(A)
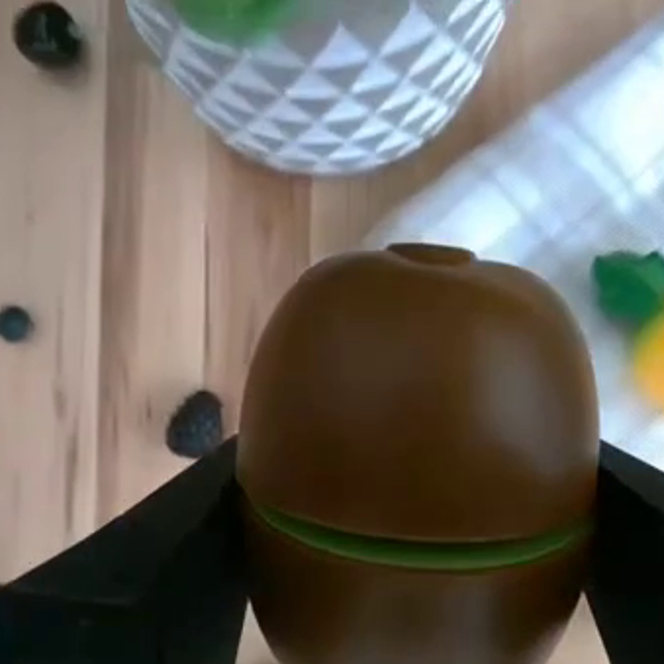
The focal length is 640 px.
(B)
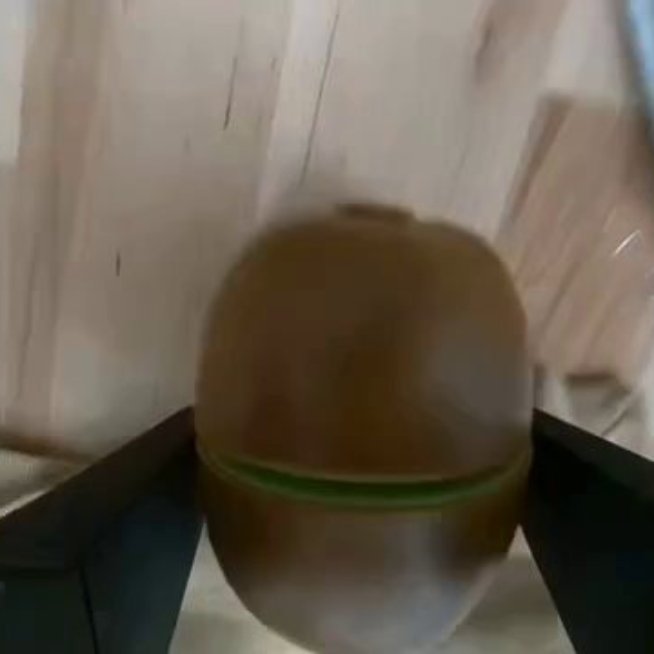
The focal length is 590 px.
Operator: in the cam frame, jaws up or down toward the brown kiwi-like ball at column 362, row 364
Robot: up
